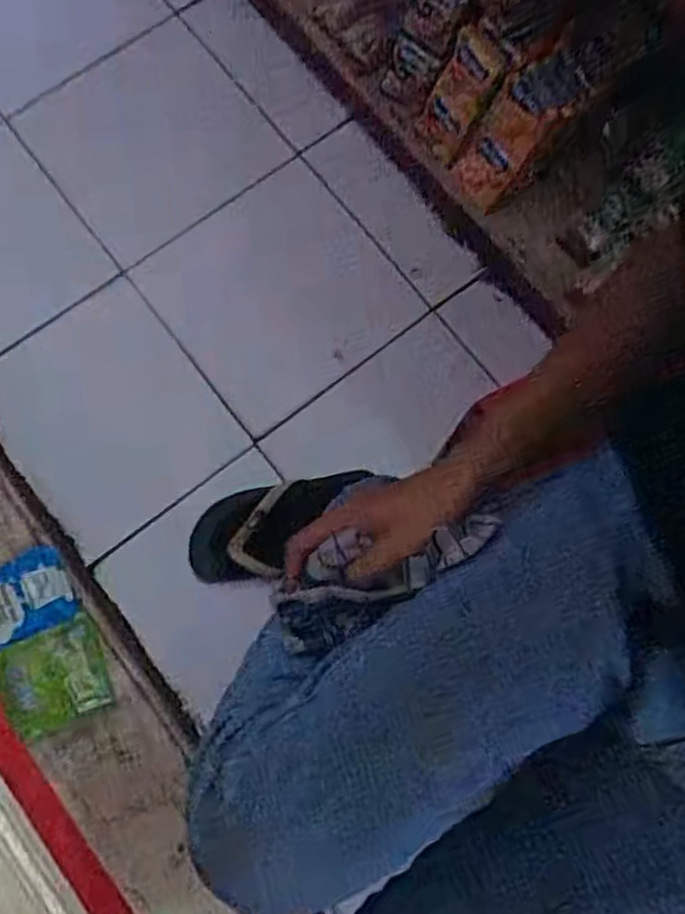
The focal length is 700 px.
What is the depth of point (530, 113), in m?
0.81
